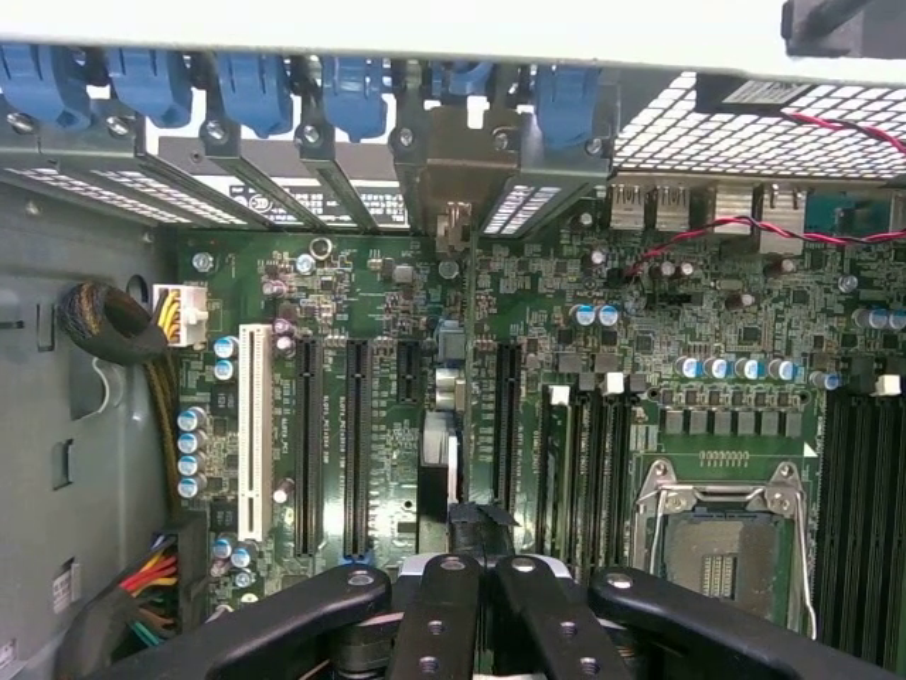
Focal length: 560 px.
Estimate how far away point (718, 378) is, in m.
0.234
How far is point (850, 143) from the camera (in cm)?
15.5
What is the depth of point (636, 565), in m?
0.238
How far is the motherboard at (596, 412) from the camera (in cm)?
23.6
